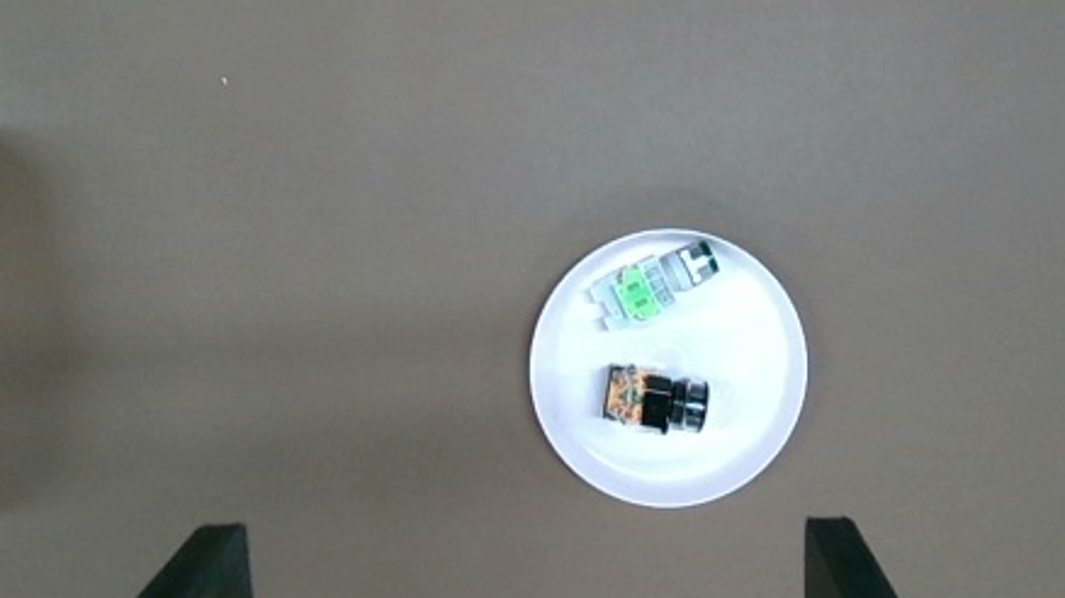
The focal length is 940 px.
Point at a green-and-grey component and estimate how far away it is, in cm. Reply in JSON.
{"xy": [640, 290], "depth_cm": 60.9}
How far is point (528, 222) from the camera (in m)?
0.636
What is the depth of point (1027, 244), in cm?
64.9
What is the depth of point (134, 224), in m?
0.625
